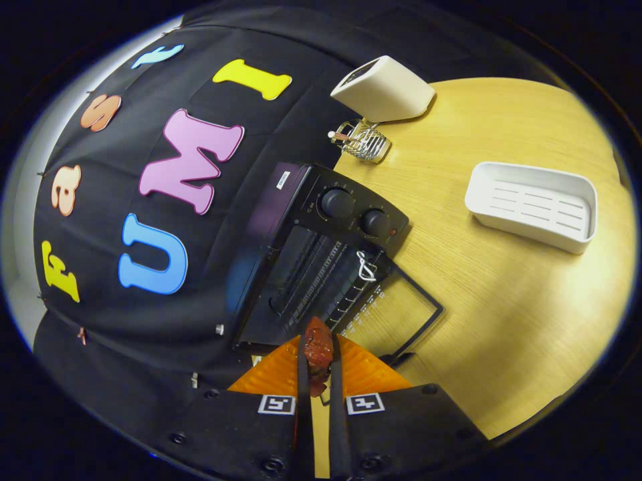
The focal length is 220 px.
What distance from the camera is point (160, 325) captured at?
2.260 feet

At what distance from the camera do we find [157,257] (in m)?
0.659

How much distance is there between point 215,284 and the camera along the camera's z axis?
2.505ft

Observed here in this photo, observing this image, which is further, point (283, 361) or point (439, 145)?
point (439, 145)

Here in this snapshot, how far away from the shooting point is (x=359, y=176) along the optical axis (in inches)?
20.17

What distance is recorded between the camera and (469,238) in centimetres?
22.9

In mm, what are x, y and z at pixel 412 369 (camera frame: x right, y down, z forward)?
(121, 190, 219)

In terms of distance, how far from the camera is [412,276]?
289mm

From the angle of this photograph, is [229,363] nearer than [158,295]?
No

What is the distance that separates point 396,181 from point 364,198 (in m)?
0.176

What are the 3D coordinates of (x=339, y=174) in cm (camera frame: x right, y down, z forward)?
(2.1, -8.5, 23.7)

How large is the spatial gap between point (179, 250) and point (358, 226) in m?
0.706

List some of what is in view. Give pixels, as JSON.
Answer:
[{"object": "small wire basket", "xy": [365, 140]}, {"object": "cream wedge-shaped holder", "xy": [384, 87]}, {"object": "black box-shaped toaster oven", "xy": [310, 267]}, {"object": "light wooden table", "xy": [517, 321]}, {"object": "white rectangular plastic tray", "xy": [531, 206]}]

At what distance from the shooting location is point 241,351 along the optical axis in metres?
0.300

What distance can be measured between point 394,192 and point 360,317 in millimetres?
265

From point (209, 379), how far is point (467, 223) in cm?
116.0

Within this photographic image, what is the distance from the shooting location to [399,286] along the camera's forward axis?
29.9cm

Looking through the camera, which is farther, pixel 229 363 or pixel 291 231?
pixel 229 363
